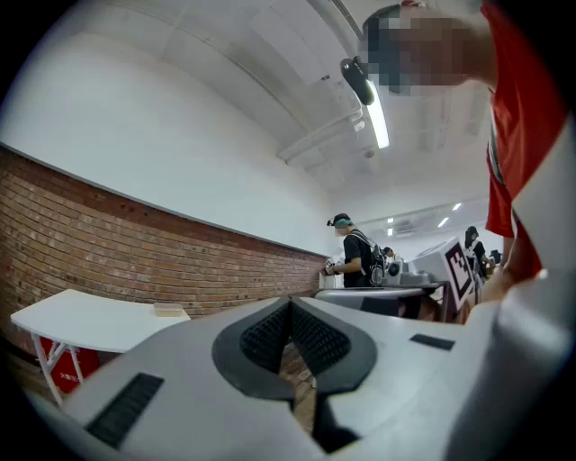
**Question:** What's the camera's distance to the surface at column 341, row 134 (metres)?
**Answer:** 1.63 m.

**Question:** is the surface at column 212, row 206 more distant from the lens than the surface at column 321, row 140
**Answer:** Nope.

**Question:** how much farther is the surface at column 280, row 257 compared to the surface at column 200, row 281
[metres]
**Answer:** 0.87 m.

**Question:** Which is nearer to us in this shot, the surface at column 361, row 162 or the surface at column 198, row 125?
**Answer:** The surface at column 198, row 125.

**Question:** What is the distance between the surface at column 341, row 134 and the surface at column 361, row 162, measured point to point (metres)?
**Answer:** 1.28 m.

